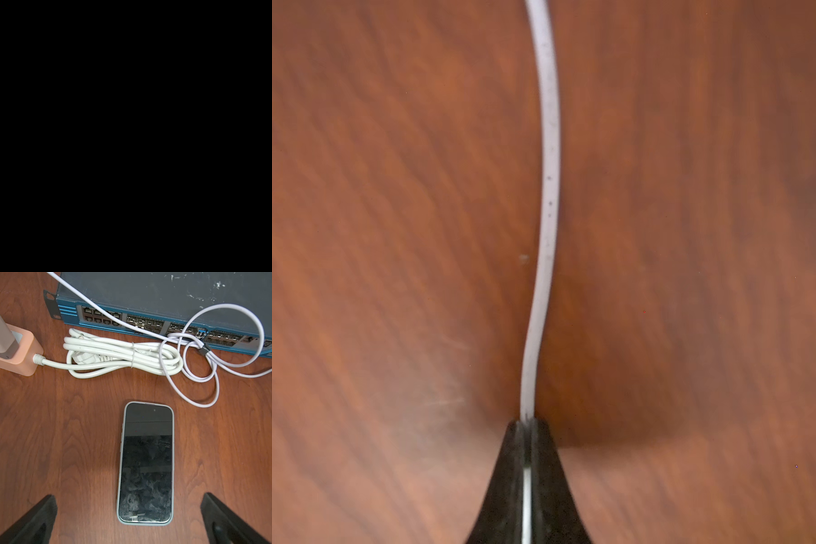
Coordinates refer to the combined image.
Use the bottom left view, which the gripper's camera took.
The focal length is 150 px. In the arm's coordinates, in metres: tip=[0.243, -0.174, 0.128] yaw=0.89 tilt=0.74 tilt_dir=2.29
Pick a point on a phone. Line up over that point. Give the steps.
Phone: at (146, 465)
Going straight down, the gripper lands at: (117, 476)
Gap right in the image: about 0.038 m
Gap up in the image: about 0.012 m
Image right, in the arm's axes = (cos(yaw), sin(yaw)) = (cos(0.89), sin(0.89)) = (0.629, 0.777)
Image up, in the arm's axes = (-sin(yaw), cos(yaw)) = (-0.777, 0.629)
Move = gap right * image right + gap up * image up = 0.038 * (0.629, 0.777) + 0.012 * (-0.777, 0.629) = (0.015, 0.037) m
New position = tip + move = (0.243, -0.174) + (0.015, 0.037) = (0.258, -0.137) m
Distance to move = sqrt(0.015^2 + 0.037^2) = 0.040 m
Already lined up (within 0.02 m)? 0.040 >= 0.02, so no
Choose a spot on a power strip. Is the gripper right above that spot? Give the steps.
Power strip: at (27, 349)
Going straight down, the gripper lands at: (117, 476)
Gap right in the image: about -0.121 m
Gap up in the image: about 0.150 m
Image right, in the arm's axes = (cos(yaw), sin(yaw)) = (cos(0.89), sin(0.89)) = (0.629, 0.777)
Image up, in the arm's axes = (-sin(yaw), cos(yaw)) = (-0.777, 0.629)
Move = gap right * image right + gap up * image up = -0.121 * (0.629, 0.777) + 0.150 * (-0.777, 0.629) = (-0.193, 0.000) m
New position = tip + move = (0.243, -0.174) + (-0.193, 0.000) = (0.050, -0.174) m
Distance to move = sqrt((-0.193)^2 + 0.000^2) = 0.193 m
Lined up (within 0.02 m)? 0.193 >= 0.02, so no
